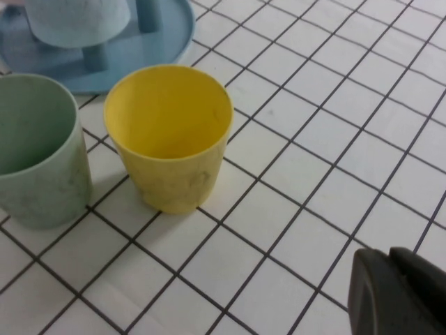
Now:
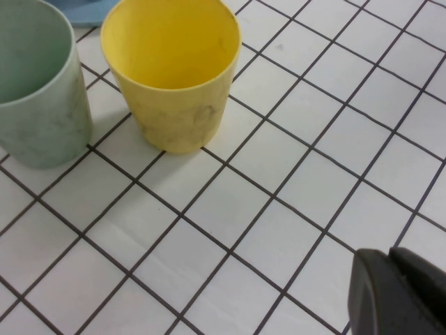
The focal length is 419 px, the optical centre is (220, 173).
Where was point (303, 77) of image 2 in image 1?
[293, 140]
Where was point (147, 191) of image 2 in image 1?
[143, 251]
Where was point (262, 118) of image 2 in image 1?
[255, 179]
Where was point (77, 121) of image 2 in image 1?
[79, 183]
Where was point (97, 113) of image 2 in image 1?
[97, 175]
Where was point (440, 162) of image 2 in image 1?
[427, 221]
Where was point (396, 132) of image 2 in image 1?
[383, 192]
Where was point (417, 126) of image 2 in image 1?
[402, 186]
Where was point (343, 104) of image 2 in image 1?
[331, 165]
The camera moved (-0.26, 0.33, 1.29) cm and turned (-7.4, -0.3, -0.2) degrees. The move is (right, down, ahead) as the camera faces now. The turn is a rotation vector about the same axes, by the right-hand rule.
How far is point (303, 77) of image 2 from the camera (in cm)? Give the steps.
In image 1: (293, 140)
Lens distortion: small
With the camera's turn undone = (293, 140) rotated by (7.4, 0.3, 0.2) degrees = (297, 85)
Shift in y = 85 - 77 = 8 px, too small to triangulate
Depth by eye ≈ 34.1 cm
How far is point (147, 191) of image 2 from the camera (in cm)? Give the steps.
In image 1: (143, 251)
Lens distortion: small
With the camera's turn undone = (143, 251) rotated by (7.4, 0.3, 0.2) degrees = (146, 196)
Shift in y = 196 - 191 = 5 px, too small to triangulate
Depth by eye ≈ 28.7 cm
